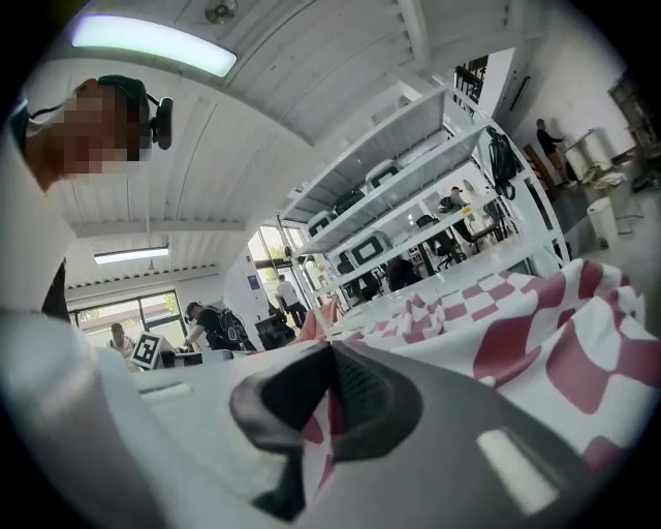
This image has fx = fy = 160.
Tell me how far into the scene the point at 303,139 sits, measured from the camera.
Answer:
1.633 m.
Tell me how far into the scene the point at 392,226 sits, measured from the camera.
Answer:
6.607 m.
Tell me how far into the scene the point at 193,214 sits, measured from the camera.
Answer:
1.961 m.
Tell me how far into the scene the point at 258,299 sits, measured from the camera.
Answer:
4.434 m.
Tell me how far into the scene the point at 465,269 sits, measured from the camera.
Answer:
1.025 m.
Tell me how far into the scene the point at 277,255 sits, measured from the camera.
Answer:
5.846 m.
